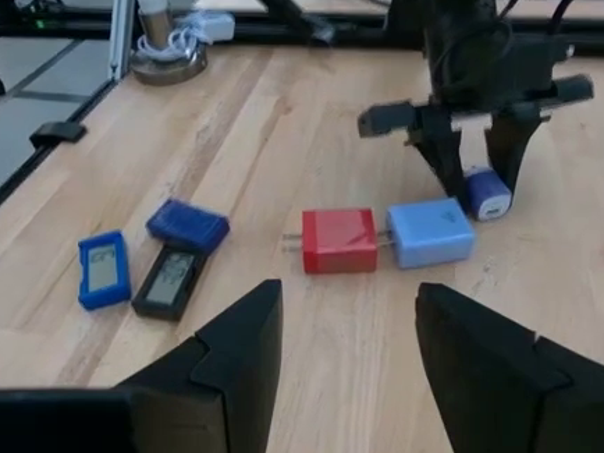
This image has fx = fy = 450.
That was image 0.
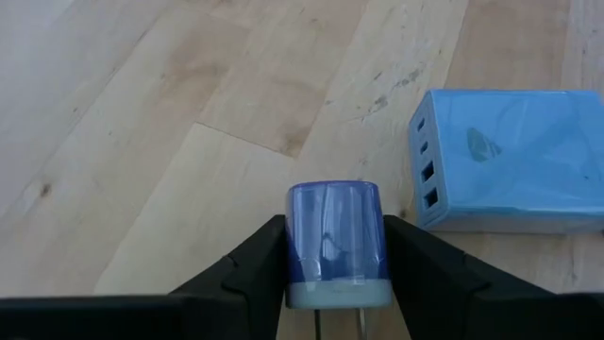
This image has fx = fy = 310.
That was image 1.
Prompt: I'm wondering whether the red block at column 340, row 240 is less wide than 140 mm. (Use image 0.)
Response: Yes.

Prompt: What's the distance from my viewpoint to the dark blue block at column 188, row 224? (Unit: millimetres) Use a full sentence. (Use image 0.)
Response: The range from the camera to the dark blue block at column 188, row 224 is 369 mm.

